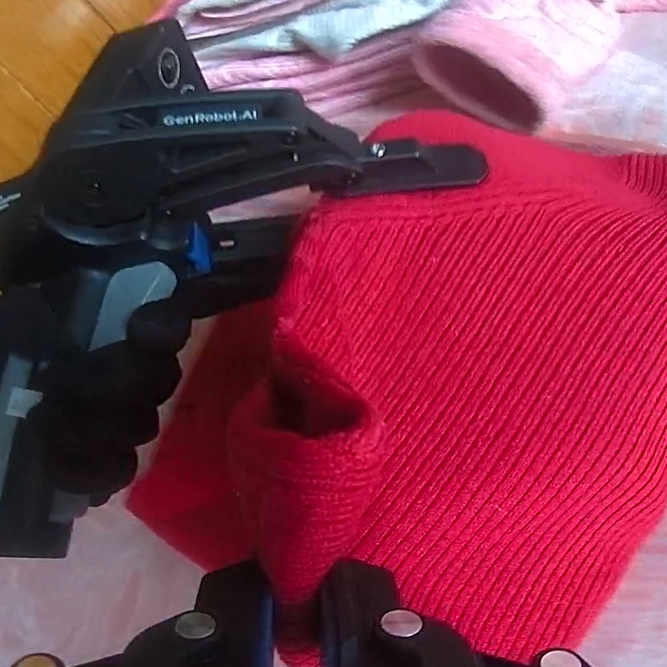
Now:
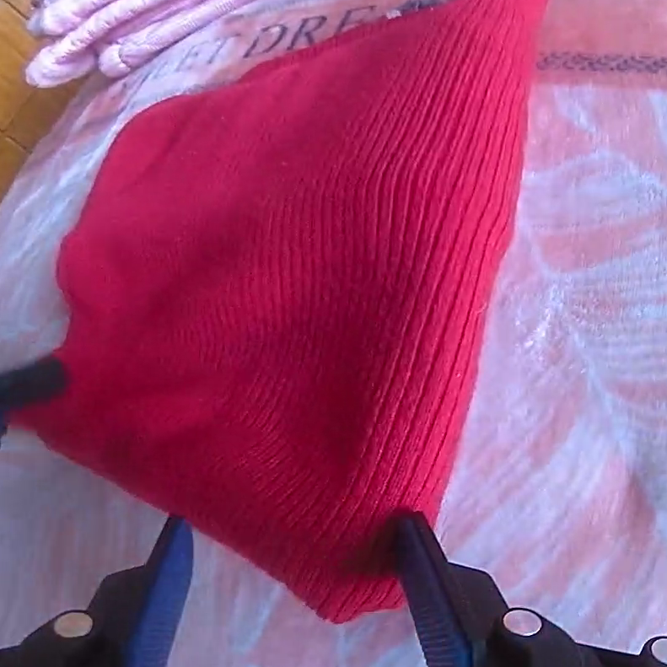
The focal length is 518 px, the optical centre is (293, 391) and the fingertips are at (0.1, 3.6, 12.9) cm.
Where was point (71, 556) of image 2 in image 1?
[135, 611]
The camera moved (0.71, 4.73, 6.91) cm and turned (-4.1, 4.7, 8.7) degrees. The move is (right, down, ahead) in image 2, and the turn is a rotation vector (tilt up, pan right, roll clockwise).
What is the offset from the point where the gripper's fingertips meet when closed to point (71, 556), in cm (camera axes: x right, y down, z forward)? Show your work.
Same point in image 1: (135, 611)
Lens distortion: too large to triangulate
Depth by eye ≈ 22.1 cm
Right of the camera ≈ -10.6 cm
Down from the camera ≈ 7.8 cm
Offset = (right, down, depth) − fingertips = (-10.6, 7.8, 22.1) − (0.1, 3.6, 12.9) = (-10.7, 4.2, 9.2) cm
Between the fingers? no
